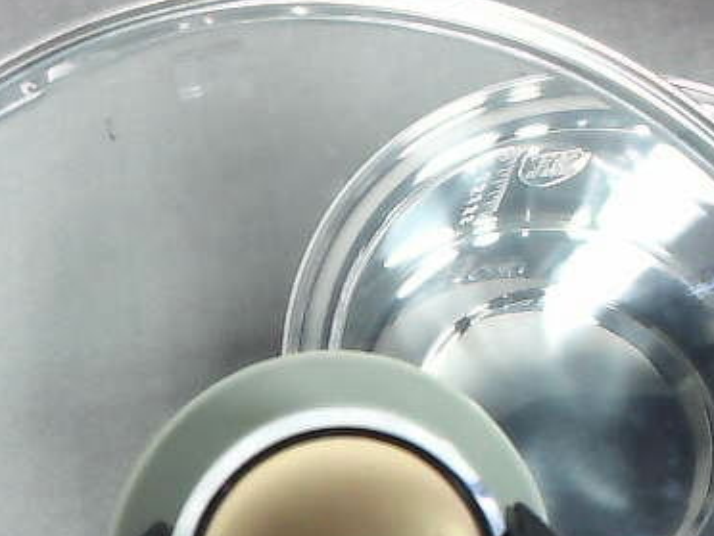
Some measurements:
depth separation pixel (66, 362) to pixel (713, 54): 8 cm
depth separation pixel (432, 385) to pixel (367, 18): 5 cm
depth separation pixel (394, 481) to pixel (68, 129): 39 cm
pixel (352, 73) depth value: 51 cm
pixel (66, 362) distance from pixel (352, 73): 23 cm
